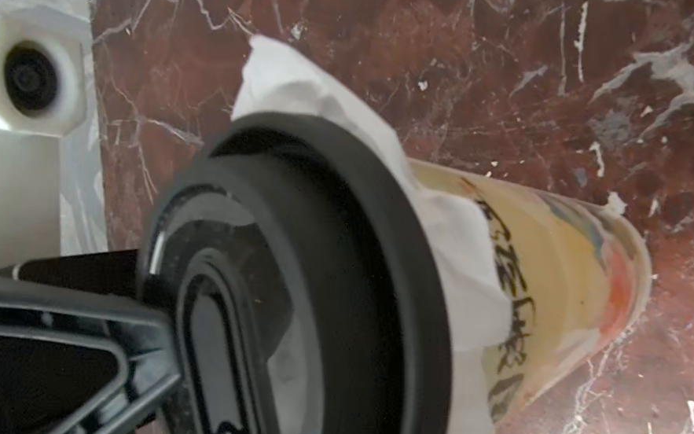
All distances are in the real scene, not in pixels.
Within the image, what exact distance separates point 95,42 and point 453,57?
50.6cm

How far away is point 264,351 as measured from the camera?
98 millimetres

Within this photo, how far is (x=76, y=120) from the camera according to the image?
205 millimetres

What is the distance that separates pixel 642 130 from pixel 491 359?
160 mm

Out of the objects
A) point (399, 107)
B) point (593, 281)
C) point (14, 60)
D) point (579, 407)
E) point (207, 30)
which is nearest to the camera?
point (593, 281)

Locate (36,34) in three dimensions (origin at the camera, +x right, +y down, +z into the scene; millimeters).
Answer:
(-97, -52, 189)

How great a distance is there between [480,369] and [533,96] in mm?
191

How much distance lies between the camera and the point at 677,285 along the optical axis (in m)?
0.205

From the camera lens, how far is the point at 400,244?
0.295 ft

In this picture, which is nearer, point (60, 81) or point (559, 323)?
point (559, 323)

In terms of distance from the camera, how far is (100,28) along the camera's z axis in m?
0.643

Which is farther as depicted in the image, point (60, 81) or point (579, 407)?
point (579, 407)

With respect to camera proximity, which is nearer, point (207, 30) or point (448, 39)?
point (448, 39)

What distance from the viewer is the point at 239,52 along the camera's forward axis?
0.445 metres

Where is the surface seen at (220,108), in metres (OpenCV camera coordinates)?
(-0.101, -0.080, 0.466)

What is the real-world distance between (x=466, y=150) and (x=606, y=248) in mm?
125

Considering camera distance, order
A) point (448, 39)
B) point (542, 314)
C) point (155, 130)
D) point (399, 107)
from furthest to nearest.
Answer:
point (155, 130), point (399, 107), point (448, 39), point (542, 314)

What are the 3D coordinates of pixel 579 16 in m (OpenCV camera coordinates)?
(0.106, -0.084, 0.240)

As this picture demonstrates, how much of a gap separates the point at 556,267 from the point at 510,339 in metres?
0.033

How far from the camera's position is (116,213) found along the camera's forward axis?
633mm

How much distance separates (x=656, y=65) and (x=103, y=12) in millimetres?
590

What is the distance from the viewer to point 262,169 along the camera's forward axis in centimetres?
10.3

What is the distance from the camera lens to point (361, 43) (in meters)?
0.343
